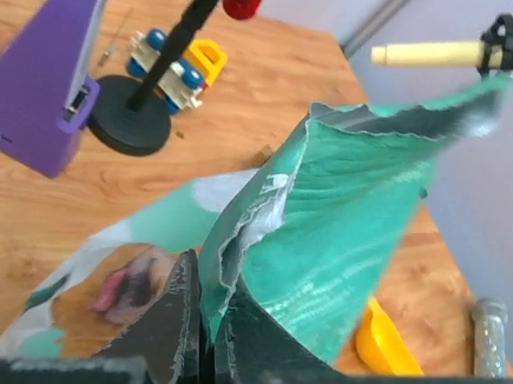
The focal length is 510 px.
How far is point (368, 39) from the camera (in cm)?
102.7
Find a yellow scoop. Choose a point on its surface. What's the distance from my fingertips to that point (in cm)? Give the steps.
Where the fingertips would meet: at (207, 264), depth ≈ 14.9 cm
Yellow scoop: at (385, 353), depth ≈ 58.0 cm
Forward = object depth - fingertip depth = 58.0 - 14.9 = 43.1 cm
Right of the fingertips ≈ 19.9 cm
Down from the fingertips ≈ 15.3 cm
Distance = √(forward² + right² + down²) = √(43.1² + 19.9² + 15.3²) = 49.9 cm
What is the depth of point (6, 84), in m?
0.44
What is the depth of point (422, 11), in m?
0.94
